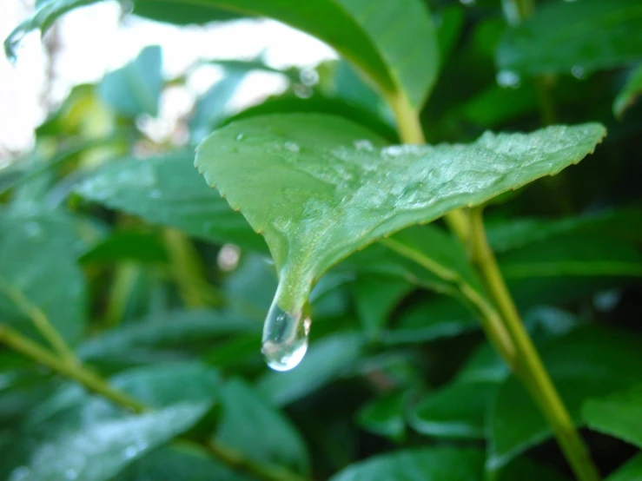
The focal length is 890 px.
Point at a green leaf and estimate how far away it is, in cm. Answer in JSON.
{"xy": [359, 184], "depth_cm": 10.1}
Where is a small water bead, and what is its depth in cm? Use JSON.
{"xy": [284, 338], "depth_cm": 9.2}
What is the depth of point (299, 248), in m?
0.09
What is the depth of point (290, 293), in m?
0.08
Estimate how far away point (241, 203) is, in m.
0.09
